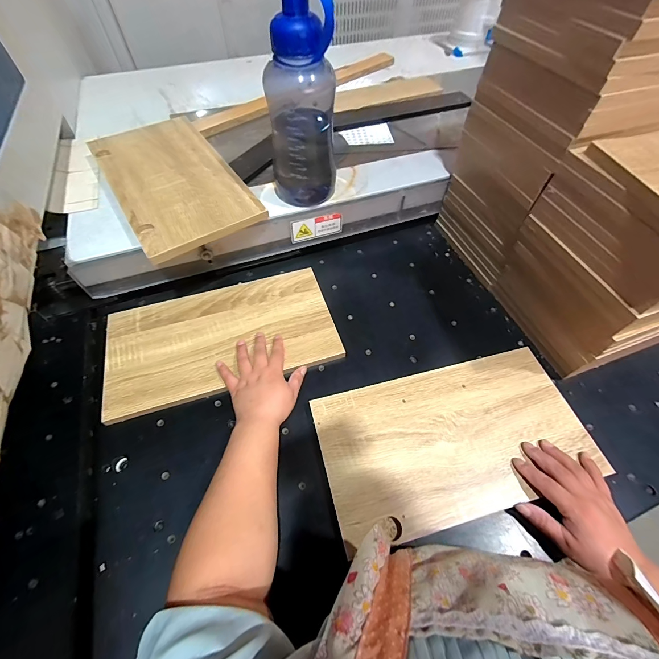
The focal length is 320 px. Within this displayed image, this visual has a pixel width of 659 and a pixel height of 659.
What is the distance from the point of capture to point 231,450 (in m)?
0.392

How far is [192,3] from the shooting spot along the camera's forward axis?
5.173 feet

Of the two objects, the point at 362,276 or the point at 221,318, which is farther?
the point at 362,276

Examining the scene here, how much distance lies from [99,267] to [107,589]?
1.441 feet

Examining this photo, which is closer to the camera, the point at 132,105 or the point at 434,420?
the point at 434,420

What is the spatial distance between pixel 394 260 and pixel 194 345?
0.408m

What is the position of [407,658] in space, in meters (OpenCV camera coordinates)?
(0.048, 0.204, 0.201)

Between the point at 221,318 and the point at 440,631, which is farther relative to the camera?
the point at 221,318

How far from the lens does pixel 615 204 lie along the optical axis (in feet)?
1.214

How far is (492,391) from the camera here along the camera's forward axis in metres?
0.484

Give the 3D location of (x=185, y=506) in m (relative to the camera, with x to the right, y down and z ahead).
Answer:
(-0.185, 0.228, 0.416)

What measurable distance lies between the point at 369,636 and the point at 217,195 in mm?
579

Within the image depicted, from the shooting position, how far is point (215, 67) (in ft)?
2.947

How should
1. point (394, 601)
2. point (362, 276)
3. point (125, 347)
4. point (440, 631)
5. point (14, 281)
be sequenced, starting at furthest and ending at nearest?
point (362, 276) > point (125, 347) > point (14, 281) > point (394, 601) > point (440, 631)

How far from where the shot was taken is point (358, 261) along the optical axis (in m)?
0.649

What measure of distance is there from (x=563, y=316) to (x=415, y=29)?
2.425m

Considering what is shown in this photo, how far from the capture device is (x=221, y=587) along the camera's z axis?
28.8 cm

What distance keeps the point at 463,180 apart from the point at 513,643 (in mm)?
621

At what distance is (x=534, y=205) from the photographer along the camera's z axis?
0.463 meters

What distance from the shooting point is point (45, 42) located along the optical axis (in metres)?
0.737

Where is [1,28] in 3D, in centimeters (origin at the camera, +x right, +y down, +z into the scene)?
(-65.9, -60.5, 64.9)

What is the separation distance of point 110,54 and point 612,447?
2.238 meters

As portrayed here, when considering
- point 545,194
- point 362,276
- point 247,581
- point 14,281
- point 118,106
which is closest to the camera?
point 247,581
